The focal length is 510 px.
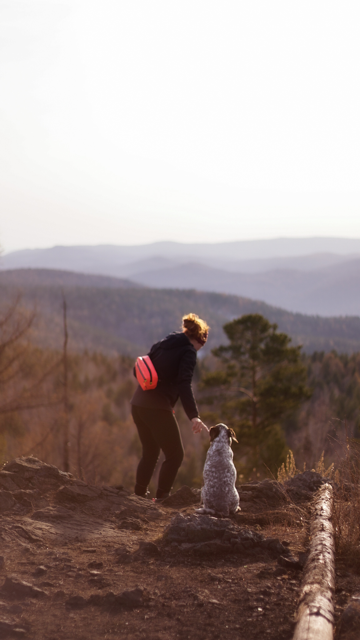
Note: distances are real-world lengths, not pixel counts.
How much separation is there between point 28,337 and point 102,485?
47.0 ft

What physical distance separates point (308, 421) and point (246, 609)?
163ft

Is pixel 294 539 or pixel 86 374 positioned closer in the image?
pixel 294 539

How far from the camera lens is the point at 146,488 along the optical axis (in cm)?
589

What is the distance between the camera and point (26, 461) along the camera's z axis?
18.7 feet

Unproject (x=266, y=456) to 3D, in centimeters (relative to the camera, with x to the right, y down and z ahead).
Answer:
(445, 698, 2589)

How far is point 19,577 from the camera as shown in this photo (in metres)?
3.45

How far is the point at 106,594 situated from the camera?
10.6 feet

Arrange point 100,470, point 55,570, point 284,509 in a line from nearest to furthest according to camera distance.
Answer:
1. point 55,570
2. point 284,509
3. point 100,470

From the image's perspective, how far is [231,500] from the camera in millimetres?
4770

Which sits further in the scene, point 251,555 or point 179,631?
point 251,555

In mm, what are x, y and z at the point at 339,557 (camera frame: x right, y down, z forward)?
(1270, 1890, 4027)

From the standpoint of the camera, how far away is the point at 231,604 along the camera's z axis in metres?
3.19

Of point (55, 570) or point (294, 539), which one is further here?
point (294, 539)

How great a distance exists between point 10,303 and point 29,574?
16944 millimetres

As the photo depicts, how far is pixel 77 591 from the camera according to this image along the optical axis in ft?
10.9

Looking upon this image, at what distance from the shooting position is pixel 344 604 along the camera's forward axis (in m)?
3.22

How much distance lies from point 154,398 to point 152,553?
5.08ft

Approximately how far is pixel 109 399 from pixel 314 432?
123ft

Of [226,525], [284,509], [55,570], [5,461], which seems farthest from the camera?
[5,461]

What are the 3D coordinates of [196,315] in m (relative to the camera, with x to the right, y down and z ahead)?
(0.17, -0.05, 5.23)

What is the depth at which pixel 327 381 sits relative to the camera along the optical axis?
6438 cm

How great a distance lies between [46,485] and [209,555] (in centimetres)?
219
